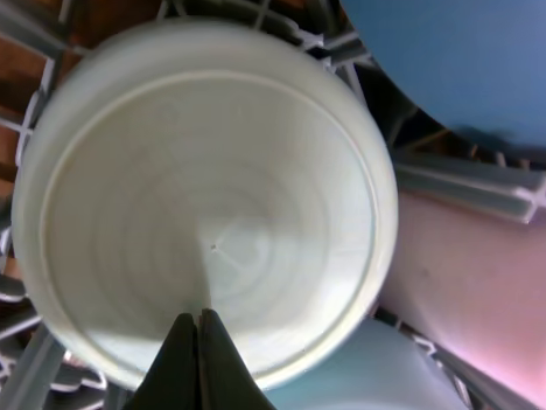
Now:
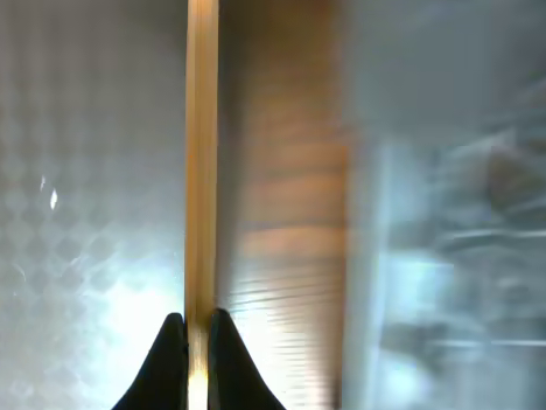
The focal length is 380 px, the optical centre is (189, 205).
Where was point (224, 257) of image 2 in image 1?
out of view
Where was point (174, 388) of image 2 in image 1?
on the gripper
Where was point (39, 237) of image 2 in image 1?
out of view
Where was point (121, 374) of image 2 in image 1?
out of view
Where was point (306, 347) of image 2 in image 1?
out of view
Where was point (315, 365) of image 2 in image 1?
out of view
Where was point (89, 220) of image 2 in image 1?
out of view
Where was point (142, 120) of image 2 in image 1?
out of view
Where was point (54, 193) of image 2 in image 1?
out of view
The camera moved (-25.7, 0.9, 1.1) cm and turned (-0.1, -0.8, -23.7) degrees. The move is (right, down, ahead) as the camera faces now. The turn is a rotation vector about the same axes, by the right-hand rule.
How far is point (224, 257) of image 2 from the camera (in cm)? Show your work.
Match in image 1: out of view, so can't triangulate
Depth ~ 20.4 cm
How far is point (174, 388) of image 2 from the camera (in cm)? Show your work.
Match in image 1: it moves with the camera, so can't triangulate
Depth ~ 6.3 cm
